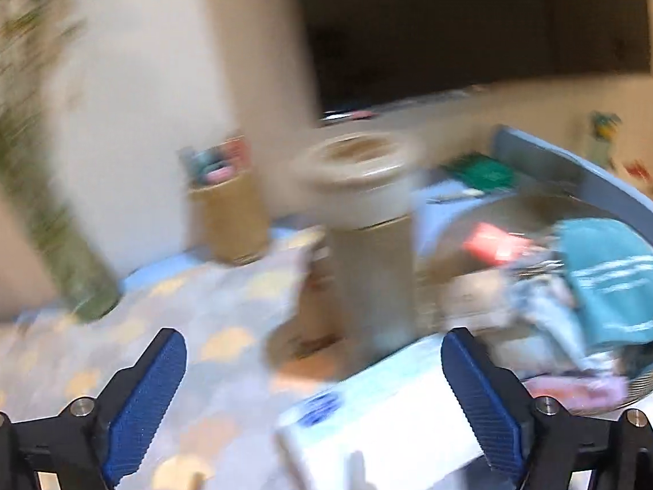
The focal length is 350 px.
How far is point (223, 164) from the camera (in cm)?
43.3
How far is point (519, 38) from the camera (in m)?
0.401
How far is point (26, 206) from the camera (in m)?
0.356
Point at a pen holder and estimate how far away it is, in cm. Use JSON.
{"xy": [232, 213], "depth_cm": 43.3}
